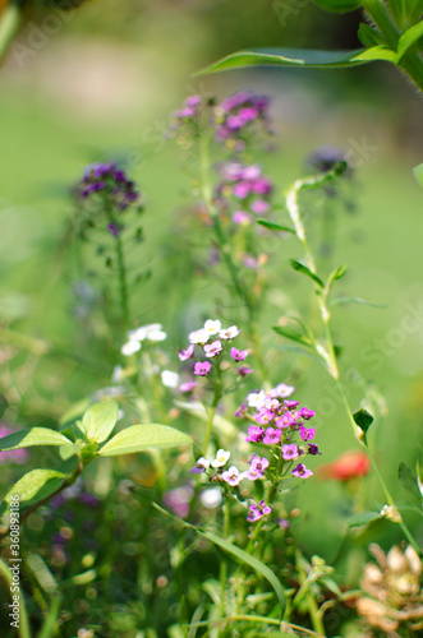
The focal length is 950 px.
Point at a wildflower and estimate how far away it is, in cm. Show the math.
Position in the image: (107, 186)
Opposite edges: (86, 169), (129, 204)
Size in pixels = sqrt((129 - 86)^2 + (204 - 169)^2) = 55 px
Physical size ≈ 1.9 cm
Depth = focal length * physical size / size in pixels = 950 * 1.9 / 55 = 32.8 cm
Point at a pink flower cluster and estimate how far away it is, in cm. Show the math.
Position in the image: (280, 425)
Opposite edges: (253, 392), (312, 474)
Size in pixels = sqrt((312 - 253)^2 + (474 - 392)^2) = 101 px
Physical size ≈ 2.8 cm
Depth = focal length * physical size / size in pixels = 950 * 2.8 / 101 = 26.3 cm
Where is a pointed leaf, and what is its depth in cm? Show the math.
Position in the image: (299, 58)
Opposite edges: (197, 73), (394, 55)
Size in pixels = sqrt((394 - 197)^2 + (73 - 55)^2) = 198 px
Physical size ≈ 5.5 cm
Depth = focal length * physical size / size in pixels = 950 * 5.5 / 198 = 26.4 cm
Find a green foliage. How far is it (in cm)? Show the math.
Position in the image: (143, 439)
Opposite edges: (99, 449), (187, 434)
Size in pixels = sqrt((187 - 99)^2 + (449 - 434)^2) = 89 px
Physical size ≈ 2.4 cm
Depth = focal length * physical size / size in pixels = 950 * 2.4 / 89 = 25.6 cm
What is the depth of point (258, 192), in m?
0.361
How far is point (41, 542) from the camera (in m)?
0.340
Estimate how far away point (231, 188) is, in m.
0.367
